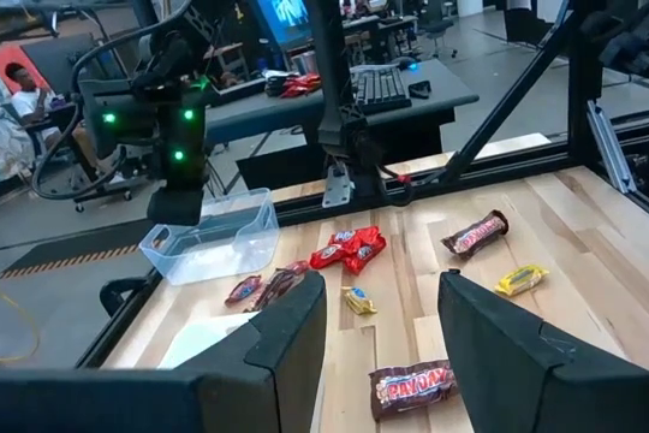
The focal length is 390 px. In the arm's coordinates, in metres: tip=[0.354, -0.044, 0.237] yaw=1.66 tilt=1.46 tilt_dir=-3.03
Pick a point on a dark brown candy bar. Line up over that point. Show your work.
Dark brown candy bar: pixel (410, 386)
Going straight down, the gripper lands: below the picture
Offset right in the picture ~ -0.004 m
Offset up in the picture ~ 0.146 m
Picture right, in the arm's axes = (cos(yaw), sin(yaw)) = (cos(1.66), sin(1.66)) = (-0.089, 0.996)
Picture up, in the arm's axes = (-sin(yaw), cos(yaw)) = (-0.996, -0.089)
Move = offset right * picture right + offset up * picture up = -0.004 * (-0.089, 0.996) + 0.146 * (-0.996, -0.089) = (-0.145, -0.017) m
New position = tip + move = (0.354, -0.044) + (-0.145, -0.017) = (0.209, -0.061) m
Distance to move = sqrt((-0.145)**2 + (-0.017)**2) = 0.146 m
Already lined up (within 0.02 m)? 0.146 >= 0.02, so no
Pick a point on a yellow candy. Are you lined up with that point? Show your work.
Yellow candy: pixel (359, 302)
Going straight down, the gripper lands: below the picture
Offset right in the picture ~ -0.048 m
Offset up in the picture ~ 0.285 m
Picture right, in the arm's axes = (cos(yaw), sin(yaw)) = (cos(1.66), sin(1.66)) = (-0.089, 0.996)
Picture up, in the arm's axes = (-sin(yaw), cos(yaw)) = (-0.996, -0.089)
Move = offset right * picture right + offset up * picture up = -0.048 * (-0.089, 0.996) + 0.285 * (-0.996, -0.089) = (-0.280, -0.073) m
New position = tip + move = (0.354, -0.044) + (-0.280, -0.073) = (0.074, -0.117) m
Distance to move = sqrt((-0.280)**2 + (-0.073)**2) = 0.289 m
Lined up (within 0.02 m)? 0.289 >= 0.02, so no
